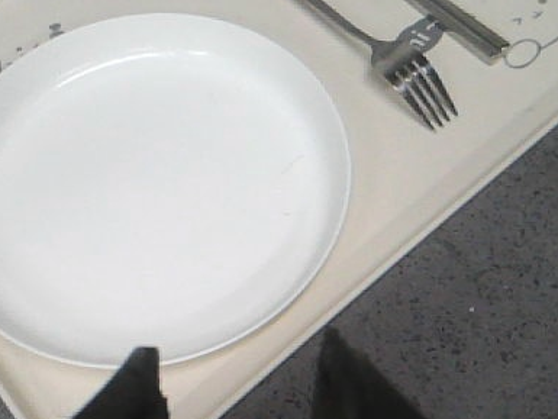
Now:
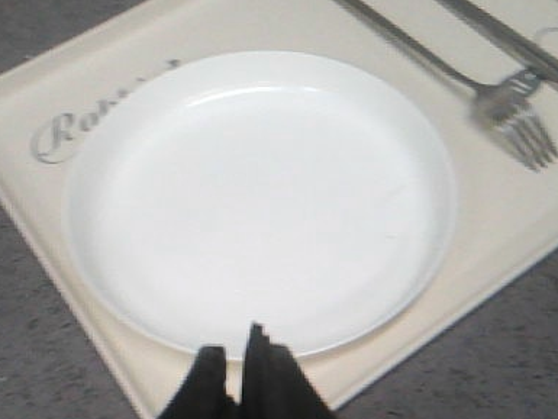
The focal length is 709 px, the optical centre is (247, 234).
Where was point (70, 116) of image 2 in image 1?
out of view
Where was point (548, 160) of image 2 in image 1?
[446, 118]
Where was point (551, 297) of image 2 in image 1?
[449, 268]
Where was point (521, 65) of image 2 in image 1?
[420, 15]
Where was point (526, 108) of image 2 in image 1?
[425, 64]
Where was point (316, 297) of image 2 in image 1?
[211, 286]
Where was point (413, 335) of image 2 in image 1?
[311, 320]
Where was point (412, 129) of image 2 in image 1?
[305, 95]
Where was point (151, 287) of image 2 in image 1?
[36, 288]
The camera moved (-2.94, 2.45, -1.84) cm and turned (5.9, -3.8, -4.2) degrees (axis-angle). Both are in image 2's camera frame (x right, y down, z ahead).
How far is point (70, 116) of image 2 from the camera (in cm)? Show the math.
Same point in image 1: out of view, so can't triangulate
Depth by eye ≈ 40.6 cm
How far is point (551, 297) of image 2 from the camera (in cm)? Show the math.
Same point in image 1: (449, 268)
Lens distortion: small
Without the rotation = (449, 268) rotated by (-5.9, 3.8, 4.2) degrees = (498, 360)
Disparity in y = 360 - 297 = 63 px
Pixels from centre = 360 - 234 = 126 px
Depth = (focal length × move down - pixels from centre × move ahead) / disparity = (709 × 2.45 - 126 × (-1.84)) / 63 = (1737.05 - (-231.84)) / 63 = 1968.89 / 63 = 31.3 cm
